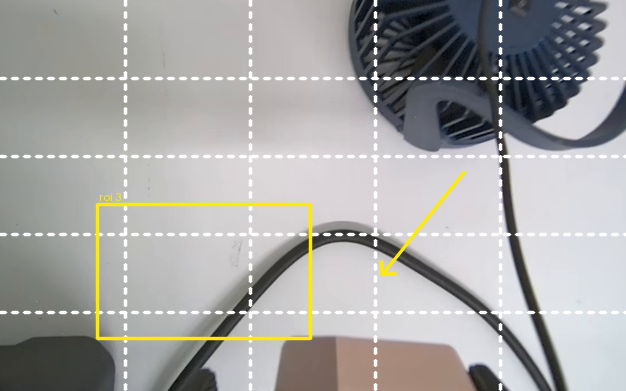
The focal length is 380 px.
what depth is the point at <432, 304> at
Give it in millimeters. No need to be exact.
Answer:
237
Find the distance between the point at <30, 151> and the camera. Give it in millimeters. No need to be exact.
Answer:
213
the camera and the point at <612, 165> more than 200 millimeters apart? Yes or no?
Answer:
yes
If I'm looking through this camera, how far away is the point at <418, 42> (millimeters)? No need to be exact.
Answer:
183
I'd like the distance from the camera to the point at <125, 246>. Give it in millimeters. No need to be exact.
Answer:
218
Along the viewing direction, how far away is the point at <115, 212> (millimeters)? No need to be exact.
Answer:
217
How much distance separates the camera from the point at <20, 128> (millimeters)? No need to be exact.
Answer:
213
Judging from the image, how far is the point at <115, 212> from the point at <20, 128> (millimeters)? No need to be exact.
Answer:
63
